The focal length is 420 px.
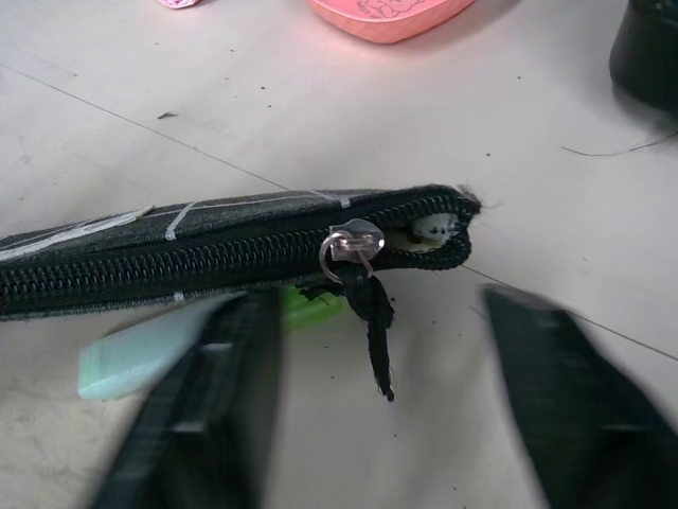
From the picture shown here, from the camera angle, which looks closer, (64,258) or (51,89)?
(64,258)

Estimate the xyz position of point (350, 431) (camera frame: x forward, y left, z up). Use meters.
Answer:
(0.150, -0.006, -0.063)

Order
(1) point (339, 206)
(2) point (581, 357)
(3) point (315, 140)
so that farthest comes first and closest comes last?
(3) point (315, 140) > (1) point (339, 206) > (2) point (581, 357)

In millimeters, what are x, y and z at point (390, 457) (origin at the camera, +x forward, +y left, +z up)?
(145, -20, -71)

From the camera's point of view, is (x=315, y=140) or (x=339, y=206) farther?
(x=315, y=140)

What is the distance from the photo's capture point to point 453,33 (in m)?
0.284

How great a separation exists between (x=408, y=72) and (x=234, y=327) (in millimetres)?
240

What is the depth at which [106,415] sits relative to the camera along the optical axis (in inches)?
6.70

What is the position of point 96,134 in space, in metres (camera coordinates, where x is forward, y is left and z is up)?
(0.281, 0.161, 0.082)

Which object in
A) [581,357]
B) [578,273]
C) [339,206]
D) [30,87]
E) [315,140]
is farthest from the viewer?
[30,87]

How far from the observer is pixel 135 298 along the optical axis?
97 millimetres

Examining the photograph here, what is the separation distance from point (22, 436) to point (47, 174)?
0.168 meters

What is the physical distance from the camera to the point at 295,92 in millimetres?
275

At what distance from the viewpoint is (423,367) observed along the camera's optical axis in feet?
0.516

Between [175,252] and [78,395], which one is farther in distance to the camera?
[78,395]

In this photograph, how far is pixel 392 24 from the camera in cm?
26.7

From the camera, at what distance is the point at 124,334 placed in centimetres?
18.5

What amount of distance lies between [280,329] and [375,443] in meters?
0.076

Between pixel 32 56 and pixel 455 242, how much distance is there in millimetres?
424

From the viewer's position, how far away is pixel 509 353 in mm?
85

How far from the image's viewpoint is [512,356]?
0.275 ft

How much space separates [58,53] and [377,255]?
396 mm

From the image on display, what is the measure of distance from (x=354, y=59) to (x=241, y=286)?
24.1 centimetres
